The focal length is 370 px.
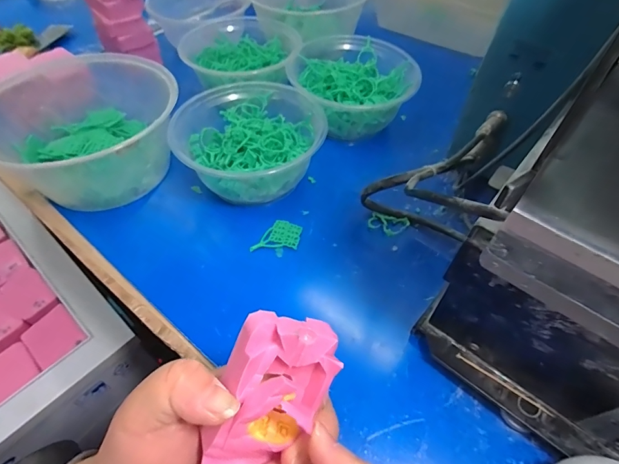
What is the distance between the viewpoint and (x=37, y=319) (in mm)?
462

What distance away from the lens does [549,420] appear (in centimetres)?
22.1

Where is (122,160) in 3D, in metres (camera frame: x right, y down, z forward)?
(-0.162, -0.063, 0.324)

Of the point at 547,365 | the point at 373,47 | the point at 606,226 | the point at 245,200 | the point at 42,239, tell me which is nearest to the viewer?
the point at 606,226

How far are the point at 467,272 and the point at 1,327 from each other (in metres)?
0.531

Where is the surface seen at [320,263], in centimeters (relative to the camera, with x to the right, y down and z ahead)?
(0.9, 2.6, 30.9)

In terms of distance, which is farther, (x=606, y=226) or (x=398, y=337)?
(x=398, y=337)

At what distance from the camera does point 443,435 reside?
229 millimetres

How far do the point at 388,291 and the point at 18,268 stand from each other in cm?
49.6

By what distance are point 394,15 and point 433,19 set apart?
6.0cm

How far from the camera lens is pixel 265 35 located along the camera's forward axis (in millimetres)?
477

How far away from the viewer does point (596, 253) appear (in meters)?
0.132

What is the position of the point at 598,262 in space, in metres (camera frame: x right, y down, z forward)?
(0.102, 0.011, 0.132)

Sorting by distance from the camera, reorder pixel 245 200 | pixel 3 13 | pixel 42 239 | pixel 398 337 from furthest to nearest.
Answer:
pixel 3 13 > pixel 42 239 > pixel 245 200 > pixel 398 337

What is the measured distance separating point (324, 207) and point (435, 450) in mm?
208

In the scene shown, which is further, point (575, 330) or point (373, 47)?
point (373, 47)

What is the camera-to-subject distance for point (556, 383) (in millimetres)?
211

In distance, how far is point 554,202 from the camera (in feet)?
0.474

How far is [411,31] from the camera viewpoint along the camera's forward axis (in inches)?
22.46

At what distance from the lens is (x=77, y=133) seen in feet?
1.192

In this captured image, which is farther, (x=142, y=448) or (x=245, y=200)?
(x=245, y=200)

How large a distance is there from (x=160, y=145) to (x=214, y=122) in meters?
0.058

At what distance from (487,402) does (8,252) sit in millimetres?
602
